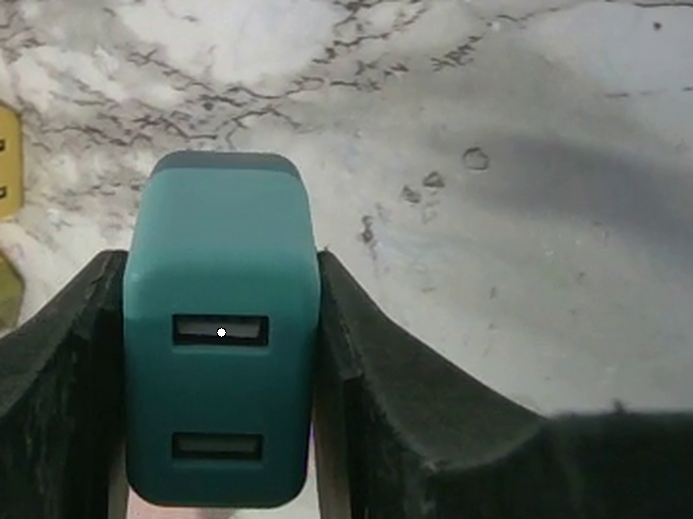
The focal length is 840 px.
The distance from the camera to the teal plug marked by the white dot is 11.2 cm.
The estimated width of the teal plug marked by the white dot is 2.5 cm.
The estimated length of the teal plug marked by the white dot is 5.4 cm.
